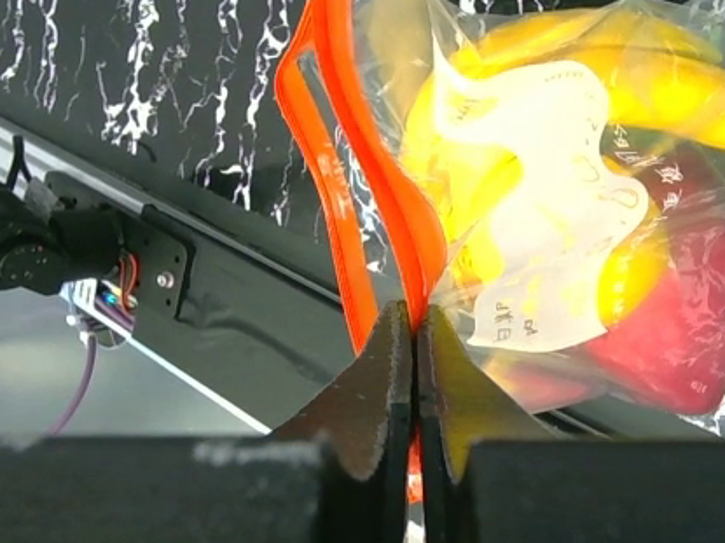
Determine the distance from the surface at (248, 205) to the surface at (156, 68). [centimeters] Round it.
Just about 15 centimeters.
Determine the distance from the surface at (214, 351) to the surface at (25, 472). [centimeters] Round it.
Just about 57 centimeters.
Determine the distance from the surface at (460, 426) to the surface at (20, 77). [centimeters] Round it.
Just about 73 centimeters.
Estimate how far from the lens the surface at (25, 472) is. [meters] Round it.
Maybe 0.04 meters.
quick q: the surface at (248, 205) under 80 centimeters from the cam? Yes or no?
Yes.
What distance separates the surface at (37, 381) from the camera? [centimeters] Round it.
Estimated at 74 centimeters.
